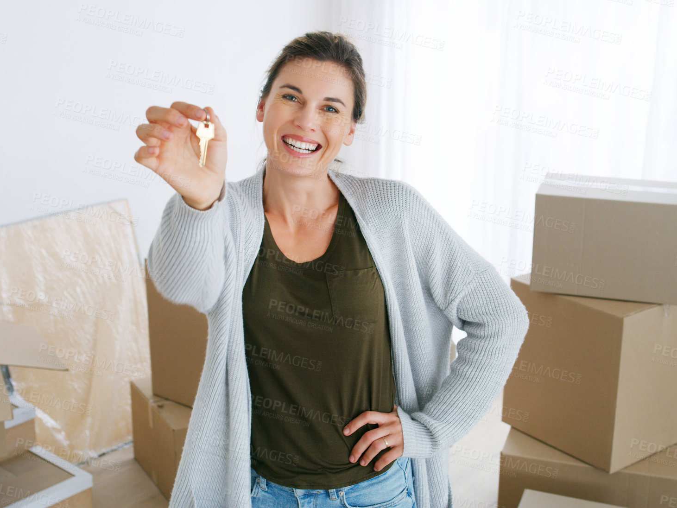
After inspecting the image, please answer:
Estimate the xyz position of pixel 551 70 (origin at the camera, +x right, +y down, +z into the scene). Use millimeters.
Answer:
(871, -750, 2783)

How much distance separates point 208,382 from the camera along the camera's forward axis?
3.79 feet

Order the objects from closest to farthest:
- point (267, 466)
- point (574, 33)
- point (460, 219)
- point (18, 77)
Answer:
point (267, 466)
point (18, 77)
point (574, 33)
point (460, 219)

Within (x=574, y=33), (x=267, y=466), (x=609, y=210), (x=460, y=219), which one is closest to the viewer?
(x=267, y=466)

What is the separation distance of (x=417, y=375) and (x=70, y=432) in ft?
5.29

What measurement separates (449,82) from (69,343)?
2008mm

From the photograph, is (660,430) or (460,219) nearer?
(660,430)

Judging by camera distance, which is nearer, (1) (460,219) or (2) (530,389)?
(2) (530,389)

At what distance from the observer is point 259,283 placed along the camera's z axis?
114 cm

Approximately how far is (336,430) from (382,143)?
2.48 m

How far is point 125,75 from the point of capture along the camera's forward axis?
8.65ft

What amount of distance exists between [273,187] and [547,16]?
198 cm

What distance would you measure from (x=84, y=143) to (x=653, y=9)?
218 centimetres

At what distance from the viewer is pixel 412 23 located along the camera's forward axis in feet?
10.5

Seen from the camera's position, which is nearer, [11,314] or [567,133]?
[11,314]

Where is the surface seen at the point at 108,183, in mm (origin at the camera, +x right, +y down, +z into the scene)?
(-919, -283, 2658)

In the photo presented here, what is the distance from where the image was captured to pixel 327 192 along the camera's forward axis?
126 cm

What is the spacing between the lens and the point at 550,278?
5.96 feet

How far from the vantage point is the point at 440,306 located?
1283 mm

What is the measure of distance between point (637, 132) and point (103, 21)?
6.84 feet

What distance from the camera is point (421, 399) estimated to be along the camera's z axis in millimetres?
1354

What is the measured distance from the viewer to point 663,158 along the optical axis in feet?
8.46

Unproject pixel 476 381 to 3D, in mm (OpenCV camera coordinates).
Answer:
(264, 244, 1299)
